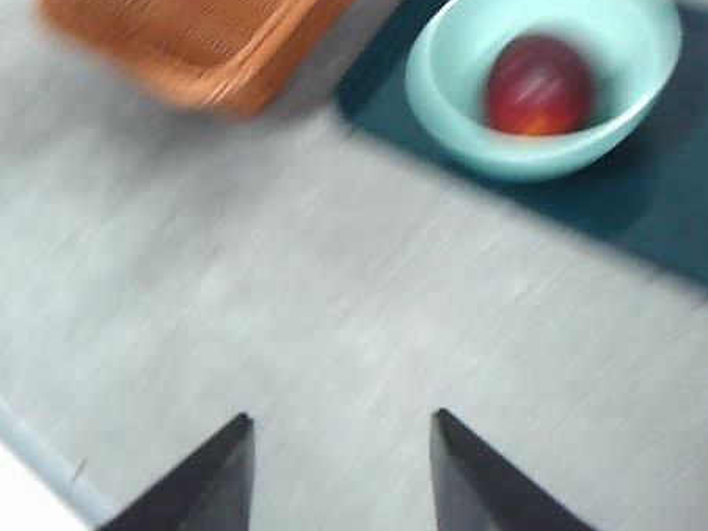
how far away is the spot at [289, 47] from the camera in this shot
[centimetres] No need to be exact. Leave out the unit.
44
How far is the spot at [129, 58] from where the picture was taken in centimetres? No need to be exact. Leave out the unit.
42
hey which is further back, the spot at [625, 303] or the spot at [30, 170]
spot at [30, 170]
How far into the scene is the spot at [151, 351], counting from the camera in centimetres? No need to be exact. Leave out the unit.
40
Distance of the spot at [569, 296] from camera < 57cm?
yes
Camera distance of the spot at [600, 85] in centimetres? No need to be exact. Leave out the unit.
38
